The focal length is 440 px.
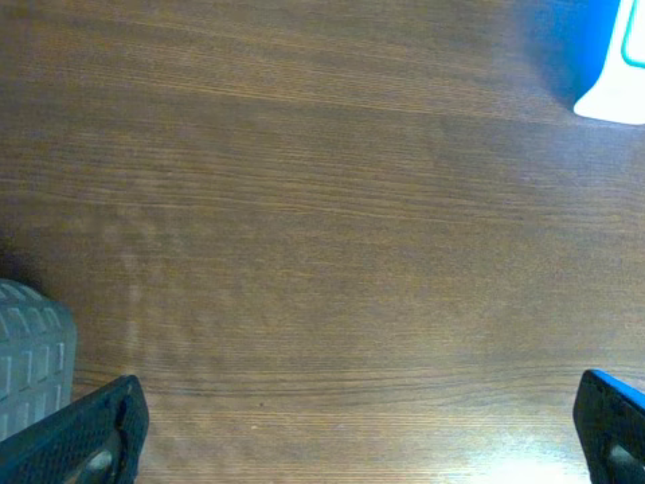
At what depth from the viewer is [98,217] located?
40.1cm

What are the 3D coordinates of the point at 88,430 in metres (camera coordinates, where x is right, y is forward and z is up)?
(-0.041, 0.081, -0.033)

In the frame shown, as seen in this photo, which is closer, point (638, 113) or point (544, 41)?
point (638, 113)

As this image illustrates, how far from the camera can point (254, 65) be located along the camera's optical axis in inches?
16.39

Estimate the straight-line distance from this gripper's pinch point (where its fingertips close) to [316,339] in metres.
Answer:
0.305

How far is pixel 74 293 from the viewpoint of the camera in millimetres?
395

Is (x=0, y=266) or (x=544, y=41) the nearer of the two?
(x=0, y=266)

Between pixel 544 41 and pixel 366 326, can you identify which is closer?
pixel 366 326

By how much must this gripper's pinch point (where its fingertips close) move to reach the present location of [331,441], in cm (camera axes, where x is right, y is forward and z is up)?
(0.0, 29.2, -14.3)

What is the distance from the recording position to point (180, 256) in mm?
400

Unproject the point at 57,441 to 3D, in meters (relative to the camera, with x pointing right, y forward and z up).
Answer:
(-0.042, 0.074, -0.032)

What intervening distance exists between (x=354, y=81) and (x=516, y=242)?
0.220 metres

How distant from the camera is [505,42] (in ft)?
1.388

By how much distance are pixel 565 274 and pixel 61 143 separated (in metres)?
0.481

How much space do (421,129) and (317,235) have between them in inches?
5.63

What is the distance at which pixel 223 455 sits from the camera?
0.385 metres

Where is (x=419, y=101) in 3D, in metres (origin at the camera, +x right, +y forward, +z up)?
(0.095, 0.416, 0.136)

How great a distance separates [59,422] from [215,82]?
0.385 m

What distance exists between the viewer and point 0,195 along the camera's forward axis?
402 millimetres

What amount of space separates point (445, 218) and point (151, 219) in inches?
10.55

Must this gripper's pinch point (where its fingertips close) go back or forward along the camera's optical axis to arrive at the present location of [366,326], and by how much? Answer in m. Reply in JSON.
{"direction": "forward", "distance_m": 0.302}

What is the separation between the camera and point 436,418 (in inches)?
15.35

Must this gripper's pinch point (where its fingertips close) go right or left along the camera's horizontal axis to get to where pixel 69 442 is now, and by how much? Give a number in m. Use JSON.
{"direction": "left", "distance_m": 0.050}

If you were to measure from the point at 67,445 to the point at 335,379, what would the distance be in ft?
1.092

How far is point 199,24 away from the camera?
16.49 inches
